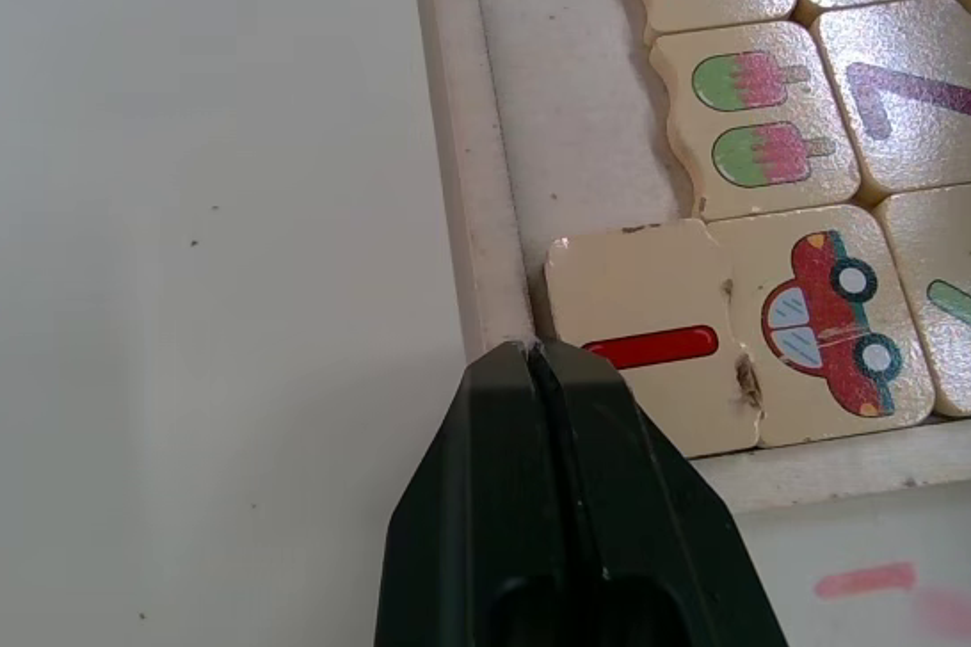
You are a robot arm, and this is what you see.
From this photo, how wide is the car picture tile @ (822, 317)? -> around 0.026 m
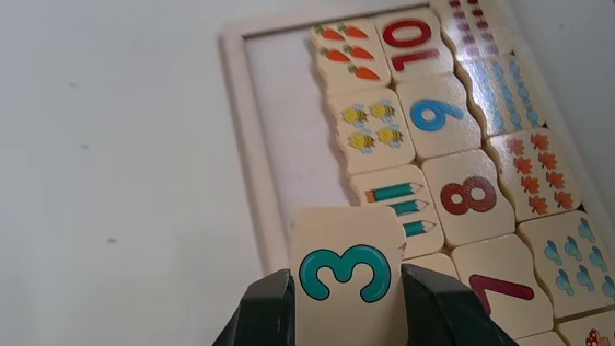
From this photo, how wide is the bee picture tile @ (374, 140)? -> around 0.027 m
